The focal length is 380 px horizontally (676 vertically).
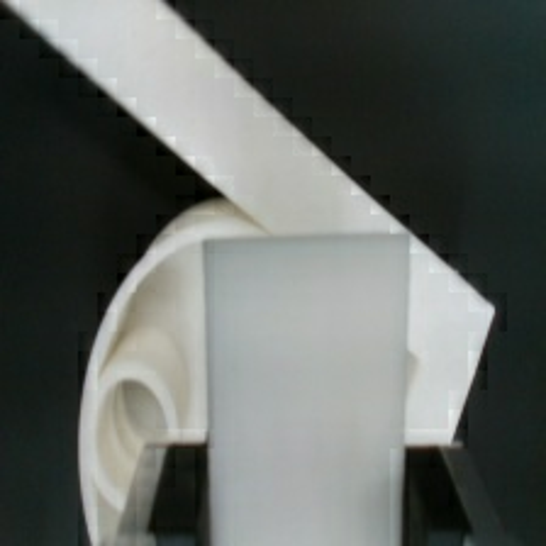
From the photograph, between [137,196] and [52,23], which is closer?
[52,23]

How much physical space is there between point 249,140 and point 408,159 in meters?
0.069

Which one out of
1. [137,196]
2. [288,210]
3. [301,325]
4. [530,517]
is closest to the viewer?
[301,325]

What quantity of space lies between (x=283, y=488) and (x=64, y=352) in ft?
0.344

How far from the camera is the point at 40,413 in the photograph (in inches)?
6.43

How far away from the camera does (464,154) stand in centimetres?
15.6

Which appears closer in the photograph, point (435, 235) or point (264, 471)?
point (264, 471)

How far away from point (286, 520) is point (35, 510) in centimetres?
12.6

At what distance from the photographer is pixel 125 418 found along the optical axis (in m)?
0.156

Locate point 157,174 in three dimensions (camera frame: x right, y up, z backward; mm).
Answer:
(-47, 21, -152)

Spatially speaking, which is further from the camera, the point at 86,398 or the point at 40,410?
the point at 40,410

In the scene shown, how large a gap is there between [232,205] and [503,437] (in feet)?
0.443

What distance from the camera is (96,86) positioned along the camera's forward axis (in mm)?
146

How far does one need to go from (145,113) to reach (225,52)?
0.038 m

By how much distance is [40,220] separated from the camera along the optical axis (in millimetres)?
152

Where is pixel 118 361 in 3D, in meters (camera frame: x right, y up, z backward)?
(-0.055, -0.018, -0.134)

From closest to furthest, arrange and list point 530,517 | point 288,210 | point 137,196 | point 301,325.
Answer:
point 301,325 → point 288,210 → point 137,196 → point 530,517

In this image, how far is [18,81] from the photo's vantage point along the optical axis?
14.5cm

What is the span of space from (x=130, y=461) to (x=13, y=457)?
0.058m

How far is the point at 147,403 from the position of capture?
6.24 inches

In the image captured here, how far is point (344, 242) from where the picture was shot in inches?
3.99

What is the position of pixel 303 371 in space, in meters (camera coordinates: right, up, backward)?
(0.007, -0.016, -0.105)

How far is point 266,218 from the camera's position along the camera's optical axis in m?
0.127
